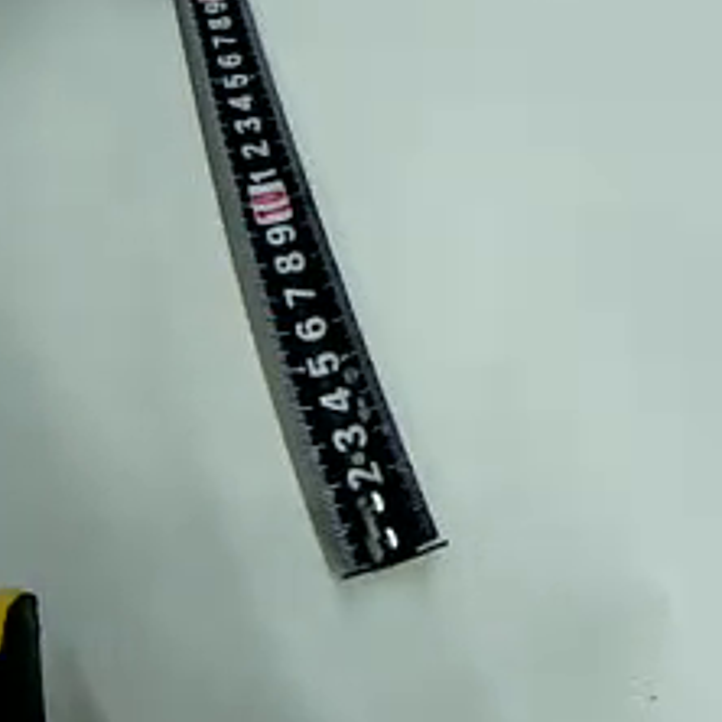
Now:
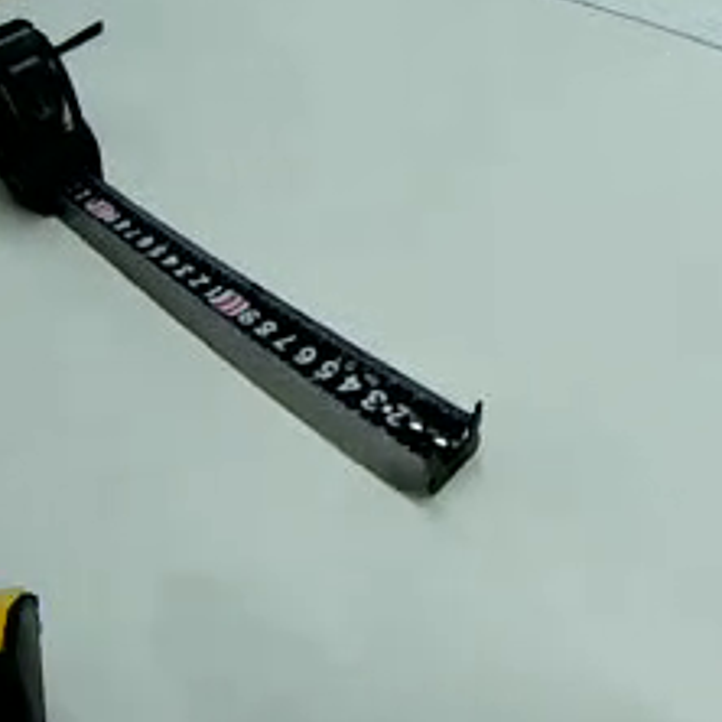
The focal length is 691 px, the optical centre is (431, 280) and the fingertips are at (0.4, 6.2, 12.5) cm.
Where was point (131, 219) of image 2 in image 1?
[234, 19]
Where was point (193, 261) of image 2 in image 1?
[265, 116]
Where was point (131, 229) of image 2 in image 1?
[227, 33]
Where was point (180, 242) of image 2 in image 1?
[265, 81]
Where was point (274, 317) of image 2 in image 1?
[308, 250]
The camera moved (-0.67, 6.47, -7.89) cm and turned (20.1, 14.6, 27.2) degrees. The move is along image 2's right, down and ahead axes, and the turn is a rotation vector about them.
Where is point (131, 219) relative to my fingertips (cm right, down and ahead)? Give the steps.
Match in image 1: (234, 19)
Lens distortion: significant, but it mostly cancels in the depth
Without the rotation = (234, 19) rotated by (-20.1, -14.6, -27.2) degrees = (-9, 419)
Parallax in y = 419 - 219 = 200 px
Pixels from centre = 419 - 280 = 139 px
Depth = (focal length * move down - pixels from centre * move ahead) / parallax = (691 * 6.47 - 139 * (-7.89)) / 200 = (4470.77 - (-1096.71)) / 200 = 5567.48 / 200 = 27.8 cm
Right of the camera ~ -13.0 cm
Down from the camera ~ -2.6 cm
Offset = (right, down, depth) - fingertips = (-13.0, -2.6, 27.8) - (0.4, 6.2, 12.5) = (-13.4, -8.8, 15.3) cm
Between the fingers? no
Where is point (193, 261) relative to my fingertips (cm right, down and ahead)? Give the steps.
Match in image 1: (265, 116)
Lens distortion: small
Without the rotation = (265, 116) rotated by (-20.1, -14.6, -27.2) degrees = (62, 499)
Parallax in y = 499 - 261 = 238 px
Pixels from centre = 499 - 280 = 219 px
Depth = (focal length * move down - pixels from centre * move ahead) / parallax = (691 * 6.47 - 219 * (-7.89)) / 238 = (4470.77 - (-1727.91)) / 238 = 6198.68 / 238 = 26.0 cm
Right of the camera ~ -9.4 cm
Down from the camera ~ -0.7 cm
Offset = (right, down, depth) - fingertips = (-9.4, -0.7, 26.0) - (0.4, 6.2, 12.5) = (-9.8, -6.9, 13.5) cm
Between the fingers? no
